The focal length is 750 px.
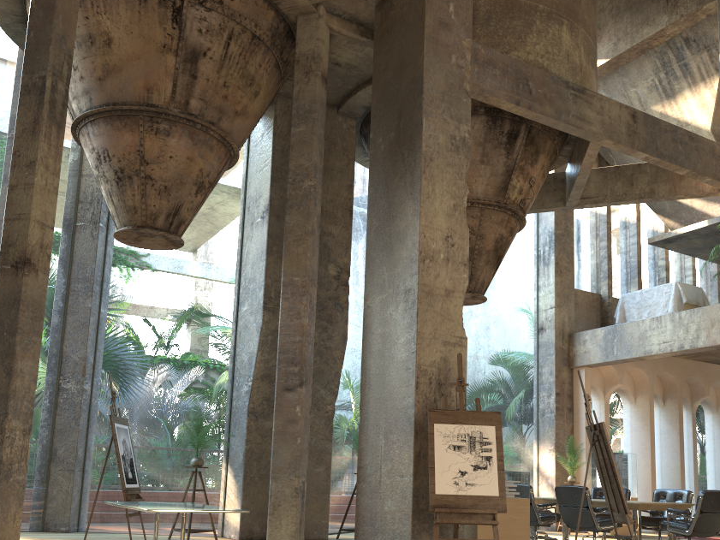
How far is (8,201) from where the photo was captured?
23.8 ft

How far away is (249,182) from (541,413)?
25.4 ft

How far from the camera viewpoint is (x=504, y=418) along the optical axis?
55.8 metres

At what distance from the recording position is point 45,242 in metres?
7.29

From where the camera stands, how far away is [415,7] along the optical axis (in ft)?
27.9

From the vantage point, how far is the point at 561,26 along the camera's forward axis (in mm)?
10837

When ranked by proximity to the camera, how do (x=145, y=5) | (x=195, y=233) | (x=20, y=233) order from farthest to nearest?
(x=195, y=233) → (x=145, y=5) → (x=20, y=233)

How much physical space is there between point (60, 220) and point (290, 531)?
4682 centimetres

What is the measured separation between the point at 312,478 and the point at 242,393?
1.59 meters

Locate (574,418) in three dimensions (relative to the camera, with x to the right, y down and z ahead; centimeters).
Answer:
(440, 303, 1510)

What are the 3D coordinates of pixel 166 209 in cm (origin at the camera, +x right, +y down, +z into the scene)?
(-227, -70, 907)

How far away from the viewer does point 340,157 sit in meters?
11.6

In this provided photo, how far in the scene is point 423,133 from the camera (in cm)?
792

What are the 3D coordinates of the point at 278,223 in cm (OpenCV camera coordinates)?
(-115, -64, 1085)

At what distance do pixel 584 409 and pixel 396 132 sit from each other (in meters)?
8.83

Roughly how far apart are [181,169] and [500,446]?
4.93 metres

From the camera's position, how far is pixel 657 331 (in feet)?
44.6

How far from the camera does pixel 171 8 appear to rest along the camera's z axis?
341 inches

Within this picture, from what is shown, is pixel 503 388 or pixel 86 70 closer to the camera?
pixel 86 70

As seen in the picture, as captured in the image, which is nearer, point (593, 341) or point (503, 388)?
point (593, 341)

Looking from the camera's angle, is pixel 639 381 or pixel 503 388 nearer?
pixel 639 381

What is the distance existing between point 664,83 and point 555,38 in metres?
5.57

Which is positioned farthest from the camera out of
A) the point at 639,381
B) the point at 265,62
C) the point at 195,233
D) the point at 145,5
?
the point at 195,233
